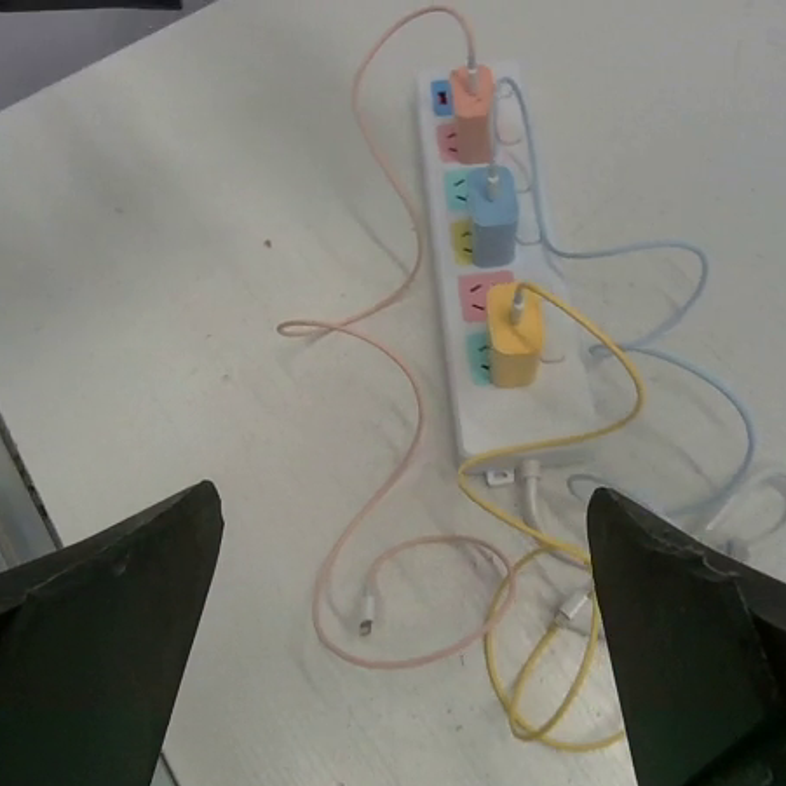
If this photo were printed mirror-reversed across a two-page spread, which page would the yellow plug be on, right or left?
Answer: left
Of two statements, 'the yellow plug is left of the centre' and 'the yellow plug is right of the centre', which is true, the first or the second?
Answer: the second
